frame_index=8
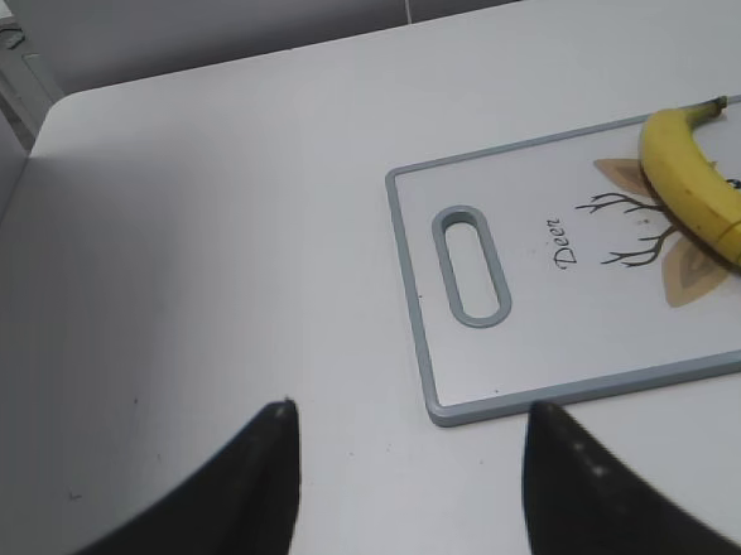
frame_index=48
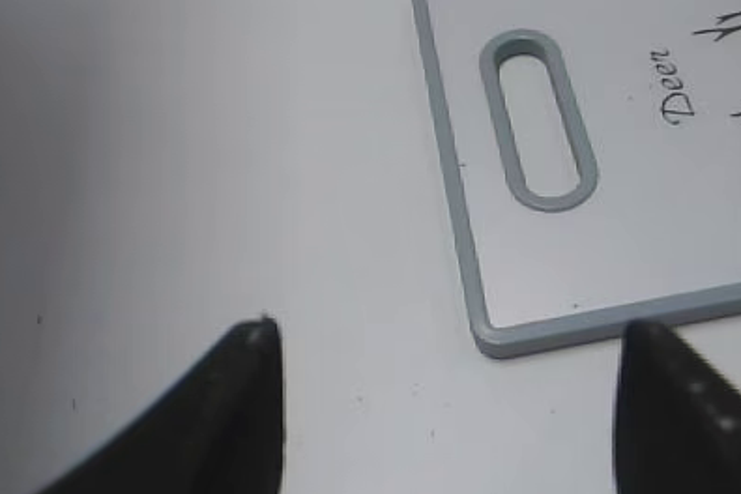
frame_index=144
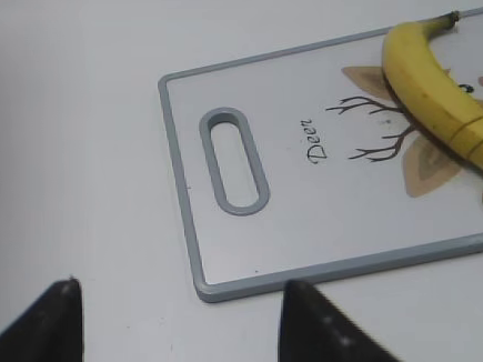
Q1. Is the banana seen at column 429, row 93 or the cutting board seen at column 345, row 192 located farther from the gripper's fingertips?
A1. the banana

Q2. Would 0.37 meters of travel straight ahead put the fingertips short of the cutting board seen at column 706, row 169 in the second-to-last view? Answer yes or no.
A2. no

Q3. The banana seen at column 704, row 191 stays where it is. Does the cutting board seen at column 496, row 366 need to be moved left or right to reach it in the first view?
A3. right

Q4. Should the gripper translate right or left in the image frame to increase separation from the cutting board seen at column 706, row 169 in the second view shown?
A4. left

